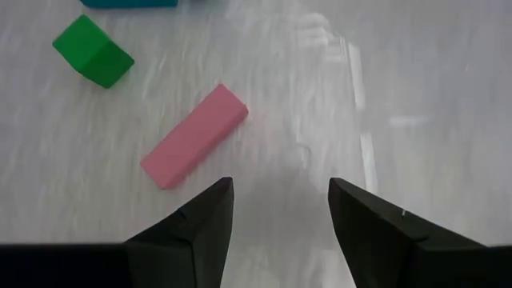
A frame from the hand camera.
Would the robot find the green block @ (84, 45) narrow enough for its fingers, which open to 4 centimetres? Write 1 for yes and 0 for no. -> 1
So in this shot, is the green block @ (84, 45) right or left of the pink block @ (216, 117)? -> left
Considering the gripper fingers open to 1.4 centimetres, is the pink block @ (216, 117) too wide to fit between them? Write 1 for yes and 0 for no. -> 1
